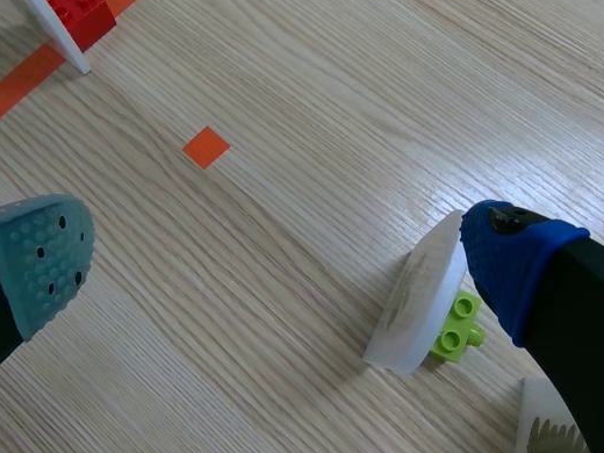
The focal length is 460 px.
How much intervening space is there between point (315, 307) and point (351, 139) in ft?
0.311

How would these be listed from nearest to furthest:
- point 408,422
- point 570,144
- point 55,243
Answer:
point 55,243 < point 408,422 < point 570,144

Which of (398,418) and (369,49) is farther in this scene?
(369,49)

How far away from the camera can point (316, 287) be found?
23.6 centimetres

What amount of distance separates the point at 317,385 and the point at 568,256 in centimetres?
16.8

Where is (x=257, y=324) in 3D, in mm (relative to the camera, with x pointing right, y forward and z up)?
(-22, 233, -49)

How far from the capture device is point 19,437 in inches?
8.85

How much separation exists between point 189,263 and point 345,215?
8.6 centimetres

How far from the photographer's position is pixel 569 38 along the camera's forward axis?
266 mm

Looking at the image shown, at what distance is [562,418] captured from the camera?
211 millimetres

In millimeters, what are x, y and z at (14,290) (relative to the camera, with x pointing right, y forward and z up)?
(-55, 90, -12)

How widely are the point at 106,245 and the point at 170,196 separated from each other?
0.138ft

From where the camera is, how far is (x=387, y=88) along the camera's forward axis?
0.263m

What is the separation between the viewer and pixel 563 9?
0.890 ft

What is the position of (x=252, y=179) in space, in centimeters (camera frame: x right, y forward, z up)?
(-2.7, 25.2, 2.6)

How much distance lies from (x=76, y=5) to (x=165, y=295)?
0.177 metres

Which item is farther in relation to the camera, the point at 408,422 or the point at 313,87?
the point at 313,87

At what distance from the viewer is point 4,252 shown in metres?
0.086

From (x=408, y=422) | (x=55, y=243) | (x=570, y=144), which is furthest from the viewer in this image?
(x=570, y=144)

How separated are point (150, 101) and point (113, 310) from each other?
0.394 feet

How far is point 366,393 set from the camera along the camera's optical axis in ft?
0.731

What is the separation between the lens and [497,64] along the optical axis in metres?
0.264

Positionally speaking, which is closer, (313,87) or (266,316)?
(266,316)
